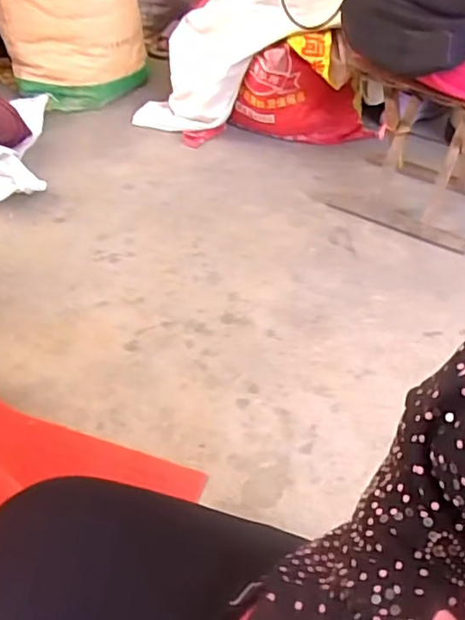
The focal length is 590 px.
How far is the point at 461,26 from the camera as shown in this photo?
0.874 metres

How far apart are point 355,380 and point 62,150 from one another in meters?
0.874

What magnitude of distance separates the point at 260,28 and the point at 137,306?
69.8 cm

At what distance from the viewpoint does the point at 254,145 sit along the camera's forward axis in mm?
1420

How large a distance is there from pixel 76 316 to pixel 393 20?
67.9 centimetres

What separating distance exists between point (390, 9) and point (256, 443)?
26.73 inches

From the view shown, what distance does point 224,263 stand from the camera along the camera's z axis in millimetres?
1091

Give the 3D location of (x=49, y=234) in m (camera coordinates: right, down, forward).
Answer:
(-0.346, -0.142, 1.137)

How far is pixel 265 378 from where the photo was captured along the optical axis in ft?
2.935

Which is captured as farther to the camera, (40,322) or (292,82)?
(292,82)

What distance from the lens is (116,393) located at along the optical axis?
0.863 metres

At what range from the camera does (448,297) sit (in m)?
1.037

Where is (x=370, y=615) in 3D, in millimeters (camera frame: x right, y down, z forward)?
(54, 119, 229)

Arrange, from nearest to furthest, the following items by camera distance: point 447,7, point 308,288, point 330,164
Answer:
point 447,7 < point 308,288 < point 330,164

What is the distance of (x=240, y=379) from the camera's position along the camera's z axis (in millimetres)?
889

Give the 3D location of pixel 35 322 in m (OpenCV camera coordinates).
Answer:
(-0.312, 0.021, 0.952)

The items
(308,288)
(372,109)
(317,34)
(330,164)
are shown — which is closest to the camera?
(308,288)

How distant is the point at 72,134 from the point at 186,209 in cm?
40.6

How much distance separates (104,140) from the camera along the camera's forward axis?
4.635 feet

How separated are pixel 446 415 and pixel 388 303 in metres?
0.819

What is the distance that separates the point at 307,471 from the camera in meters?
0.787

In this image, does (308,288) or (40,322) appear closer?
(40,322)

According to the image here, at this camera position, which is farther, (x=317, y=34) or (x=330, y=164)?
(x=330, y=164)
